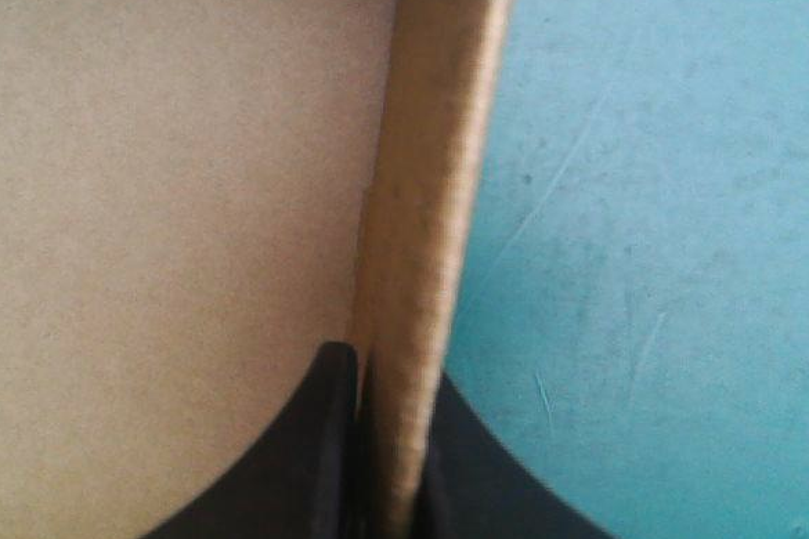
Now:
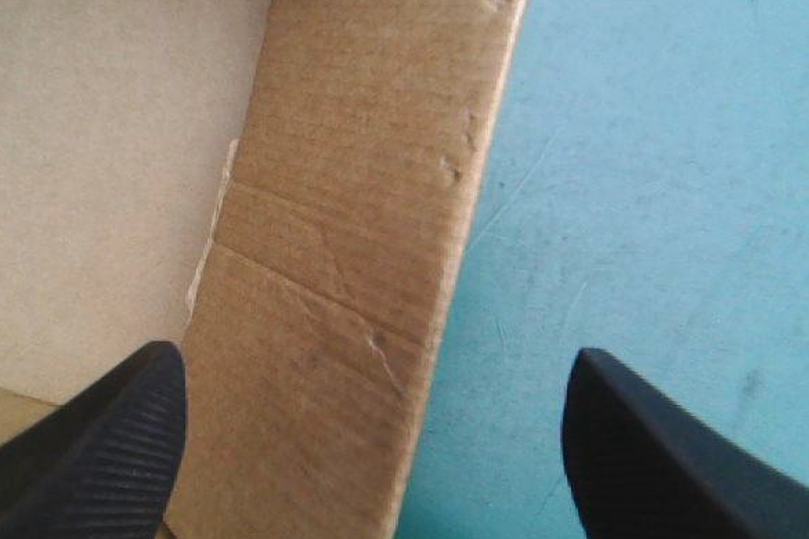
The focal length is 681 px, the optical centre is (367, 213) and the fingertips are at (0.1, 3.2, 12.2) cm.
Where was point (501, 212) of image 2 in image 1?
[529, 219]
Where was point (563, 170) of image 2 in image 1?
[620, 148]
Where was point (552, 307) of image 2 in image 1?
[615, 352]
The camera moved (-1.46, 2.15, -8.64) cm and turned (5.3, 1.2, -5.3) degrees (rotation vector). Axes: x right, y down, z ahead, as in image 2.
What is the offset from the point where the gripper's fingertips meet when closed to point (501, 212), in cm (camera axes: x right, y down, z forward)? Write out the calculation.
Same point in image 1: (529, 219)
Lens distortion: small
Without the rotation = (529, 219) rotated by (-5.3, -1.2, 5.3) degrees = (511, 296)
Shift in y = 296 - 212 = 84 px
Pixels from centre = 296 - 213 = 83 px
Depth = (focal length * move down - pixels from centre * move ahead) / shift = (681 * 2.15 - 83 * (-8.64)) / 84 = (1464.15 - (-717.12)) / 84 = 2181.27 / 84 = 26.0 cm
Right of the camera = (x - centre x) * depth / focal length = (501 - 367) * 26.0 / 681 = 5.1 cm
Down from the camera = (y - centre y) * depth / focal length = (212 - 213) * 26.0 / 681 = 0.0 cm
Offset = (right, down, depth) - fingertips = (5.1, 0.0, 26.0) - (0.1, 3.2, 12.2) = (5.0, -3.2, 13.8) cm
Would closing now pinch that exact spot? no
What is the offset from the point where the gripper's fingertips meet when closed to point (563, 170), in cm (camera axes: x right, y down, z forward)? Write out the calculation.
Same point in image 1: (620, 148)
Lens distortion: small
Without the rotation = (620, 148) rotated by (-5.3, -1.2, 5.3) degrees = (605, 234)
Shift in y = 234 - 170 = 64 px
Pixels from centre = 234 - 213 = 21 px
Depth = (focal length * move down - pixels from centre * move ahead) / shift = (681 * 2.15 - 21 * (-8.64)) / 64 = (1464.15 - (-181.44)) / 64 = 1645.59 / 64 = 25.7 cm
Right of the camera = (x - centre x) * depth / focal length = (563 - 367) * 25.7 / 681 = 7.4 cm
Down from the camera = (y - centre y) * depth / focal length = (170 - 213) * 25.7 / 681 = -1.6 cm
Offset = (right, down, depth) - fingertips = (7.4, -1.6, 25.7) - (0.1, 3.2, 12.2) = (7.3, -4.8, 13.5) cm
Would closing now pinch that exact spot? no
